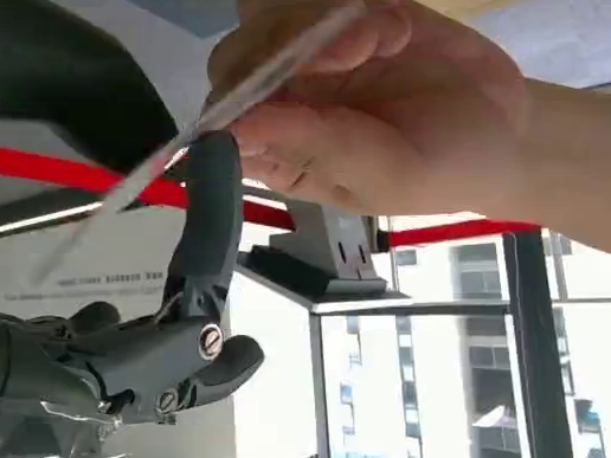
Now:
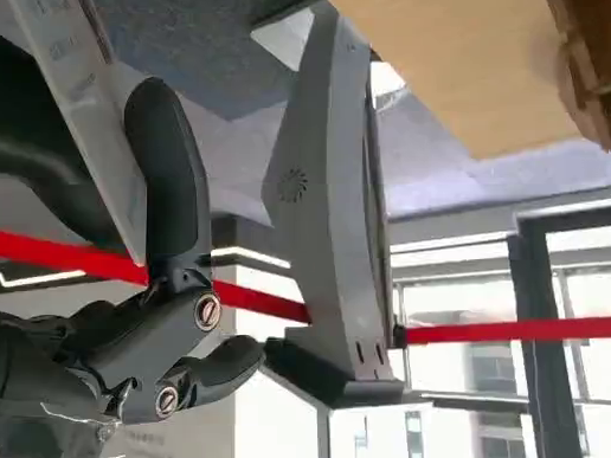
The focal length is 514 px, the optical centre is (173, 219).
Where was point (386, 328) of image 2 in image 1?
[369, 233]
